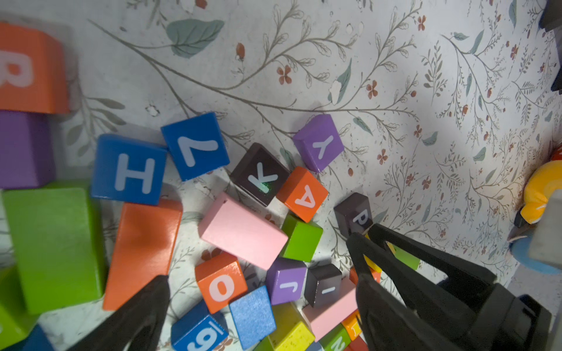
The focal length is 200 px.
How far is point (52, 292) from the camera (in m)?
0.10
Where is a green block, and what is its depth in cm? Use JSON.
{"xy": [53, 213], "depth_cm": 9.0}
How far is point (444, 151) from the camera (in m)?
0.24
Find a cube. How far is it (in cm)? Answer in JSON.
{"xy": [192, 137], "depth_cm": 10.7}
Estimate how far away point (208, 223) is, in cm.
12.4
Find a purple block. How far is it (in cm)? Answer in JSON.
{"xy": [317, 140], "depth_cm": 14.1}
